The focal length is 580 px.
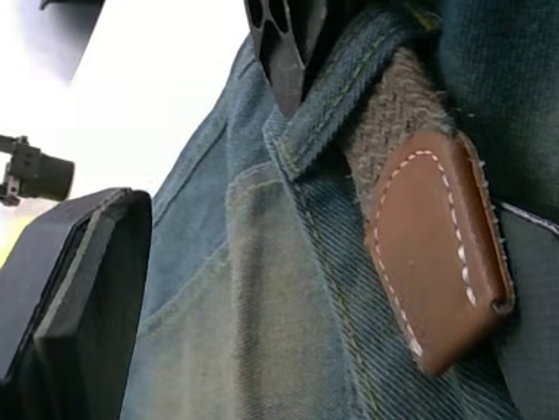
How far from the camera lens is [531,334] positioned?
75 millimetres

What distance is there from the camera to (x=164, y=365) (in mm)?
256

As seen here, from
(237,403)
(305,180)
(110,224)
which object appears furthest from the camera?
(237,403)

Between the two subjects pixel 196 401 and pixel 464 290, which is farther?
pixel 196 401

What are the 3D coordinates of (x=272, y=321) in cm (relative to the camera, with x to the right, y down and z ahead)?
(-0.2, 3.4, 17.7)

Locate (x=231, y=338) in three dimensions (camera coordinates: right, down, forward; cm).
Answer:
(-1.7, 4.4, 19.9)

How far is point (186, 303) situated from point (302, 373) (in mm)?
103

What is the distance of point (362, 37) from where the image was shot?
0.388 feet

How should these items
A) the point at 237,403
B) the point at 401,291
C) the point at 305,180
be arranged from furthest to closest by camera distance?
the point at 237,403 → the point at 305,180 → the point at 401,291

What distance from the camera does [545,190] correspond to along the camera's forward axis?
0.098m

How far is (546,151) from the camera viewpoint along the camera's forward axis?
99mm

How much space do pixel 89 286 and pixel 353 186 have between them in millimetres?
78

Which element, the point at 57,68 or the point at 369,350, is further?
the point at 57,68

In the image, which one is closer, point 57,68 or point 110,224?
point 110,224

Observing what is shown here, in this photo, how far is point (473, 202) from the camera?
0.084 m

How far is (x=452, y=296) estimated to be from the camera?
0.086 metres

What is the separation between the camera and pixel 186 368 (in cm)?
23.4

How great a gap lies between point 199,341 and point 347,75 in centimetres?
14.1

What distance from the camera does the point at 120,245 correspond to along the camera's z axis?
0.080 metres

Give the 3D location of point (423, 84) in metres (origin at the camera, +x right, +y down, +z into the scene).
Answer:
(0.026, -0.023, 0.106)

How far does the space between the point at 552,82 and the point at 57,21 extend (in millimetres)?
904

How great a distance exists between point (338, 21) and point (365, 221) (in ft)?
0.142

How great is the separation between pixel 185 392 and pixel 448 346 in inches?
6.51
